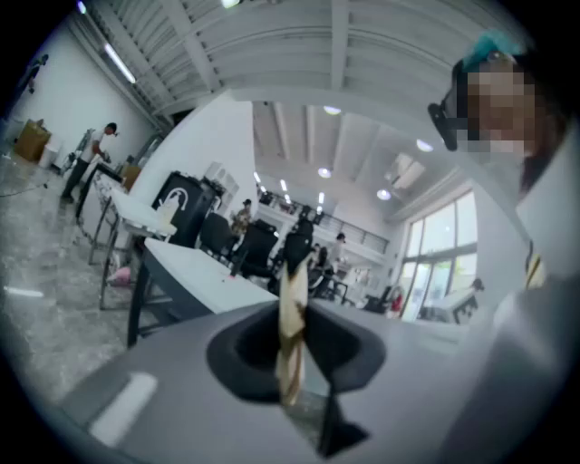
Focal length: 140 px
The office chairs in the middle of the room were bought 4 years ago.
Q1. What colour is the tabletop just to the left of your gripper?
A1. The tabletop is white.

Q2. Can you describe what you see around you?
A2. I'm in a large, bright indoor space with a high ceiling, several tables and chairs, and tall windows on the right. A few people are around the room, including one close by at the upper right whose face is pixelated. A thin, golden-tan item is between the dark fingers of my gripper.

Q3. quick check: point (196, 203) or the white table located at (195, 272) closer to cam?
A3. The white table located at (195, 272), I think.

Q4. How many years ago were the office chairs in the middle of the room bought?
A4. The office chairs were bought 4 years ago.

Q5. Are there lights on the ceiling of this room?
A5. Yes, there are several lights on the ceiling.

